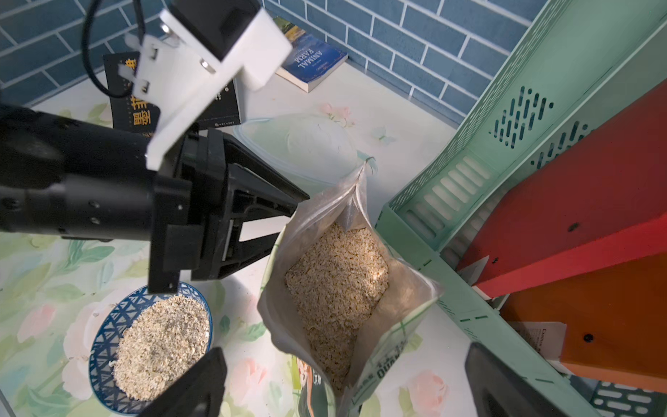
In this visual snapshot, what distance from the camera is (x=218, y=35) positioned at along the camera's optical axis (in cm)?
11.1

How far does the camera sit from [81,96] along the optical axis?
1.615 feet

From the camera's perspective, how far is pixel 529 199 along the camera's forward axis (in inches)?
12.33

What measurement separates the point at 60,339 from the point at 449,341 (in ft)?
1.643

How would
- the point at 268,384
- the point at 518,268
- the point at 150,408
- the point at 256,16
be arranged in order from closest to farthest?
the point at 150,408 < the point at 256,16 < the point at 518,268 < the point at 268,384

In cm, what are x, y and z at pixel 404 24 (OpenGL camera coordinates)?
(13.6, 32.6, -46.8)

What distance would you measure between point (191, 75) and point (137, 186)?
0.191ft

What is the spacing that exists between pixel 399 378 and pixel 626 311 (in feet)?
0.767

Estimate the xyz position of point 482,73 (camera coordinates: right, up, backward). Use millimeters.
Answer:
(273, 229, -444)

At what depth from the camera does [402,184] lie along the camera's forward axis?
17.52 inches

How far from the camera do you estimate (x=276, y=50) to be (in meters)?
0.122

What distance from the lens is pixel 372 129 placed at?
50.1cm

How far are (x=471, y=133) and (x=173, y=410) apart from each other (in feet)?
1.573

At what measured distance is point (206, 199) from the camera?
0.135m

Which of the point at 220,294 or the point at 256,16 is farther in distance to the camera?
the point at 220,294

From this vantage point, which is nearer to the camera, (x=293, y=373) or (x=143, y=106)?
(x=293, y=373)

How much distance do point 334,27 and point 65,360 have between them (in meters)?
0.700

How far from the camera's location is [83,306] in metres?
0.322

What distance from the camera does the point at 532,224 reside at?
0.816ft

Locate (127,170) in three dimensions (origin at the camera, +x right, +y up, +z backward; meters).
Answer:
(-0.103, 0.017, -0.124)

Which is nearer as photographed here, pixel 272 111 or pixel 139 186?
pixel 139 186

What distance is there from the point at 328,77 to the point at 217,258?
51.7 cm

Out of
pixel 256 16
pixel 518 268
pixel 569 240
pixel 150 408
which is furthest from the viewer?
pixel 518 268
